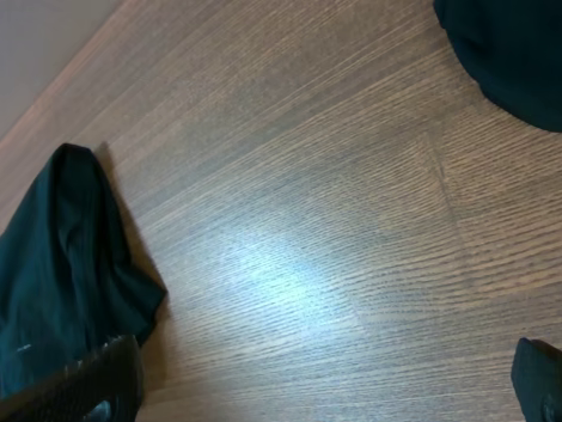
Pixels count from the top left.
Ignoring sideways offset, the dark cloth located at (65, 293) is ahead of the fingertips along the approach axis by 21.9 centimeters.
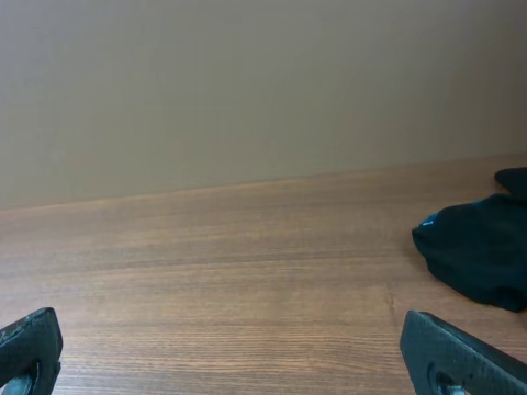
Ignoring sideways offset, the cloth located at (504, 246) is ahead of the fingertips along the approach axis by 21.9 centimeters.
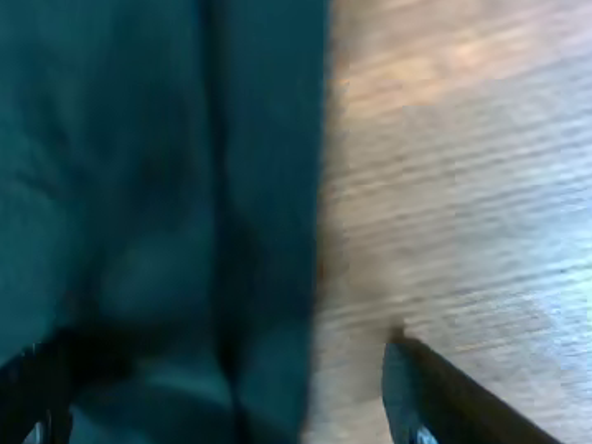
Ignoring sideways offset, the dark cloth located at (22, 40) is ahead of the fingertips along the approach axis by 2.2 centimeters.
